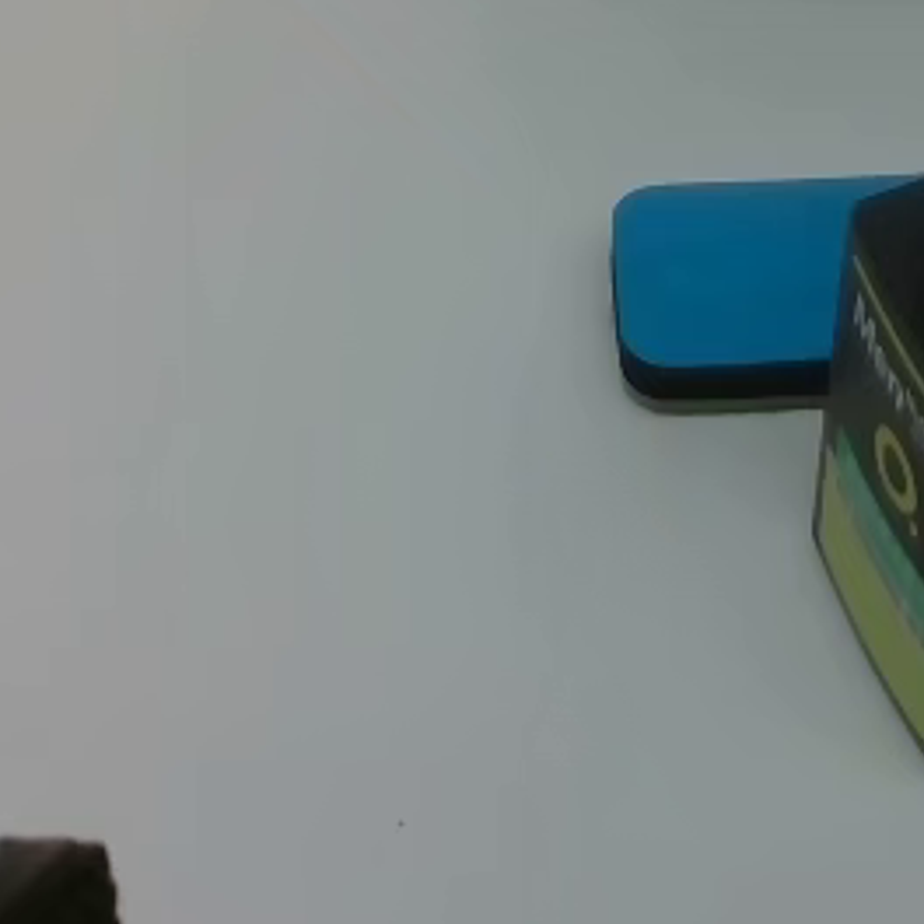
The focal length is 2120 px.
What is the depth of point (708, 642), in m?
0.41
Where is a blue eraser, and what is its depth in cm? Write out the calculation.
Position in the image: (726, 264)
Opposite edges: (762, 183), (762, 404)
Apparent size = 404 − 183 = 221 px
Actual size ≈ 5.0 cm
Depth = focal length × actual size ÷ apparent size = 2120 × 5.0 ÷ 221 = 48.0 cm
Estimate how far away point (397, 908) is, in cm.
37.9
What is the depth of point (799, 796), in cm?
39.7
